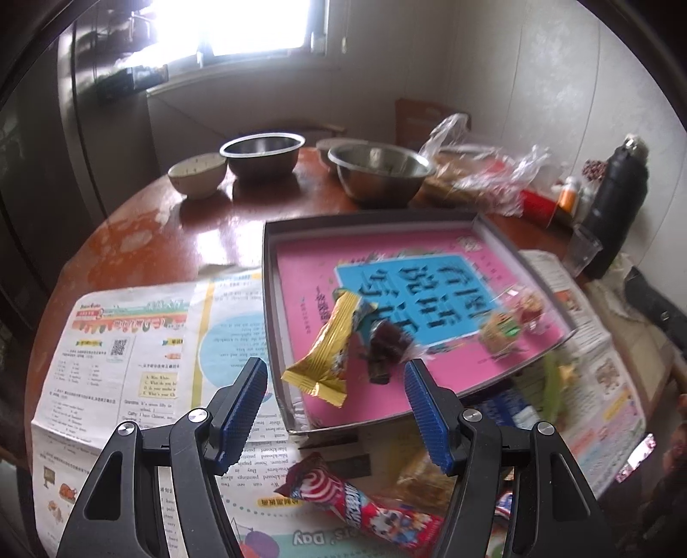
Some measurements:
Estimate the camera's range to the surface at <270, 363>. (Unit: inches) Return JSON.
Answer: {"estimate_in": 6.5}
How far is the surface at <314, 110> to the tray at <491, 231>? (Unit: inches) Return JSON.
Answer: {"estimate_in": 44.4}
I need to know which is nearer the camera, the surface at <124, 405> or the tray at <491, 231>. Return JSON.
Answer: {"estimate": "surface at <124, 405>"}
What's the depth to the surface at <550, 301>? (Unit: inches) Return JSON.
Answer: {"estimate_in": 9.4}
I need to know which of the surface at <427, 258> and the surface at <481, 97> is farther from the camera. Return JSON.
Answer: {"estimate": "surface at <481, 97>"}
